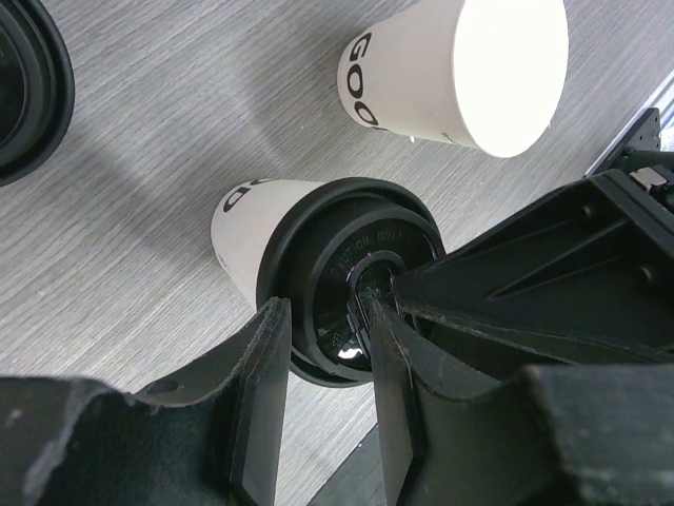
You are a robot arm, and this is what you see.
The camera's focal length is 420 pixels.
Depth of the black-lidded paper cup at (239,225) from the viewer?
=> 20.0cm
Depth of the surface at (343,81) from the viewer?
=> 26.0cm
Depth of the surface at (321,150) from the viewer?
=> 27.5cm
Depth of the surface at (369,370) from the viewer?
=> 17.3cm
Depth of the surface at (405,78) from the viewer?
=> 20.3cm
Depth of the surface at (50,312) from the viewer?
=> 20.9cm
What's the straight distance from the black-lidded paper cup at (239,225) over to the surface at (343,81)?
=> 12.3cm
